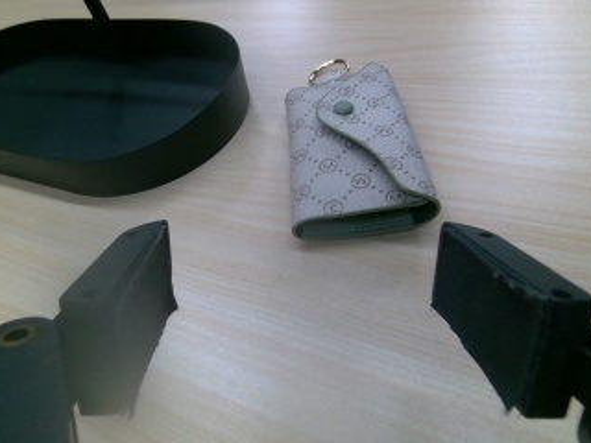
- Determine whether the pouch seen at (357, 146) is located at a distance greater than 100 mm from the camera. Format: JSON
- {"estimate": true}
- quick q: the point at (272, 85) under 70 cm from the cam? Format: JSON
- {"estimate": true}
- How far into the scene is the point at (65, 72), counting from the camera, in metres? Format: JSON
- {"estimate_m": 0.337}
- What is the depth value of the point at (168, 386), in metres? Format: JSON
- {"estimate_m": 0.158}
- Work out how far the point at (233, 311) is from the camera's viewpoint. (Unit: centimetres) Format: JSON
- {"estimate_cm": 17.5}
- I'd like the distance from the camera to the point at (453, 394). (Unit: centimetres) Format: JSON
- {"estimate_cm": 14.5}
